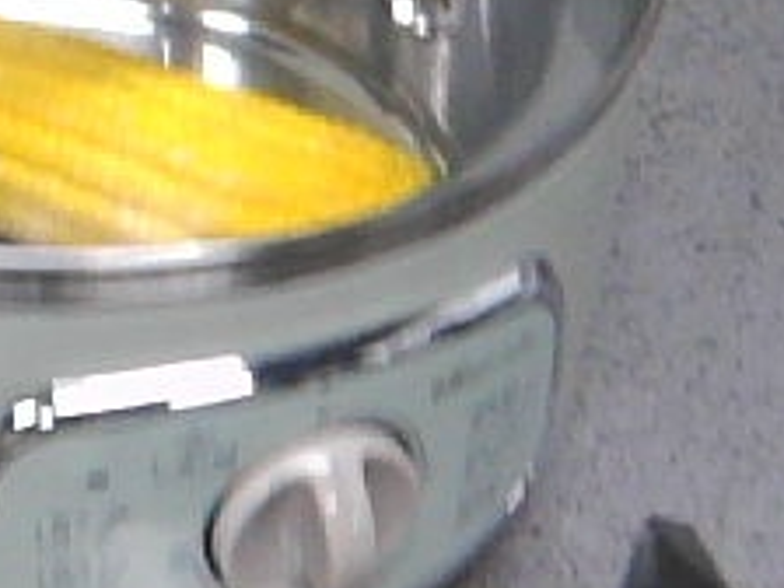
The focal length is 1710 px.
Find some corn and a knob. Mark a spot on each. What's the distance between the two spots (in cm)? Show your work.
Corn: pixel (47, 134), depth ≈ 35.6 cm
Knob: pixel (309, 519), depth ≈ 28.5 cm
Difference in the image plane ≈ 8.8 cm
Depth difference = 35.6 − 28.5 = 7.1 cm
Straight-line distance = √(difference in the image plane² + depth difference²) = √(8.8² + 7.1²) = 11.3 cm
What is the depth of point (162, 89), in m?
0.359
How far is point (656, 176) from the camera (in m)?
0.501
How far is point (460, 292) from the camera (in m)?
0.284
